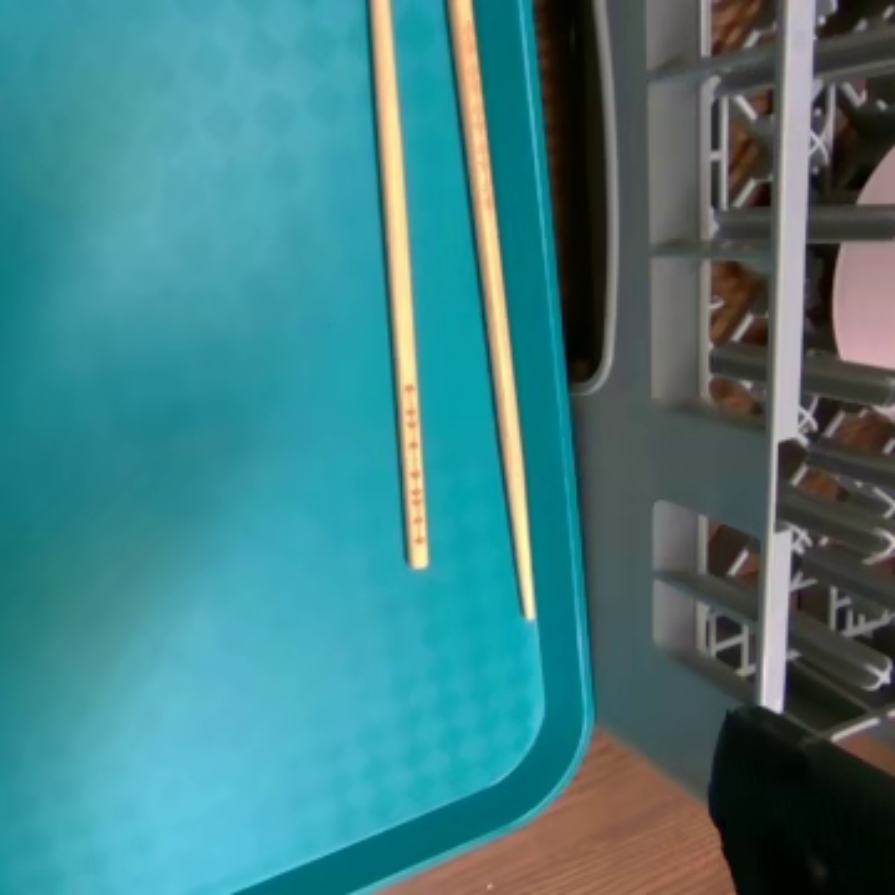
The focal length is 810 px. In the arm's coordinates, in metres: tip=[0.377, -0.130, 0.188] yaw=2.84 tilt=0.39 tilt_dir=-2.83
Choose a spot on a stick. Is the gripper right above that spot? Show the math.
Stick: at (386, 78)
Where the gripper would land: (144, 422)
Gap right in the picture: about 0.081 m
Gap up in the picture: about 0.112 m
Picture right, in the arm's axes = (cos(yaw), sin(yaw)) = (cos(2.84), sin(2.84)) = (-0.955, 0.297)
Picture up, in the arm's axes = (-sin(yaw), cos(yaw)) = (-0.297, -0.955)
Move = gap right * picture right + gap up * picture up = 0.081 * (-0.955, 0.297) + 0.112 * (-0.297, -0.955) = (-0.111, -0.083) m
Goal = tip + move = (0.377, -0.130) + (-0.111, -0.083) = (0.266, -0.213) m
Distance to move = sqrt((-0.111)^2 + (-0.083)^2) = 0.139 m
Lined up (within 0.02 m)? 0.139 >= 0.02, so no
